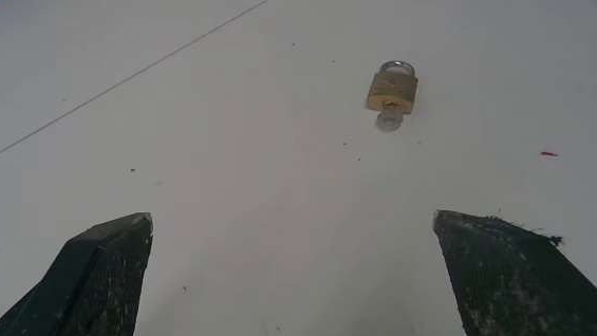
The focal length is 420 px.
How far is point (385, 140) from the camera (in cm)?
20.6
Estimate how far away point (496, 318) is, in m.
0.077
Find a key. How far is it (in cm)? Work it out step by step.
Position in the image: (391, 122)
Edges: (375, 120), (400, 124)
Apparent size = √((400 − 375)² + (124 − 120)²) = 25 px
Real size ≈ 1.3 cm
Distance = focal length × real size / apparent size = 420 × 1.3 / 25 = 21.8 cm
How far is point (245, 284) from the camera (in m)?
0.156
